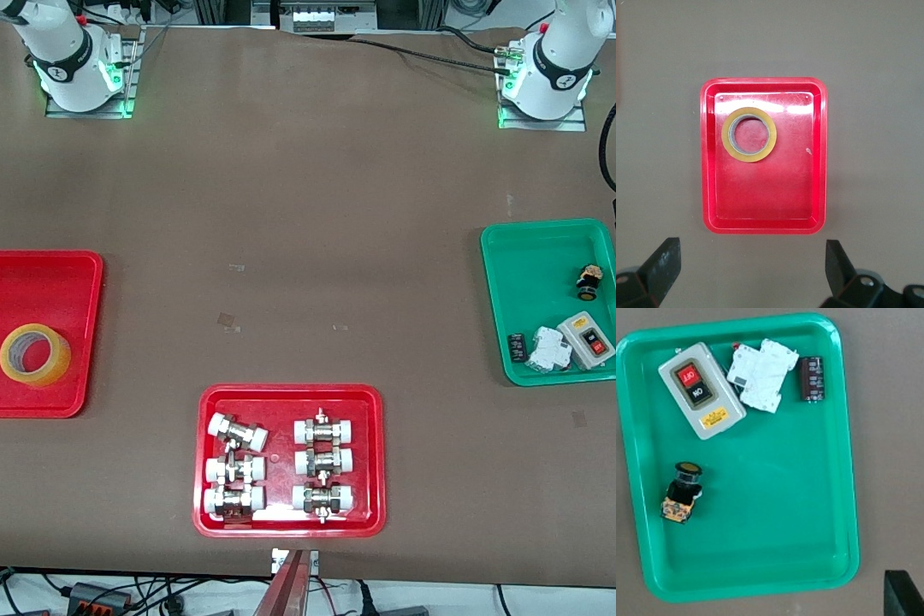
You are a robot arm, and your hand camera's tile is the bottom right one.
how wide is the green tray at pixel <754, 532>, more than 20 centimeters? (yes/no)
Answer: Yes
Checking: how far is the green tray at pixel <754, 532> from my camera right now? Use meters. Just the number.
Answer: 0.573
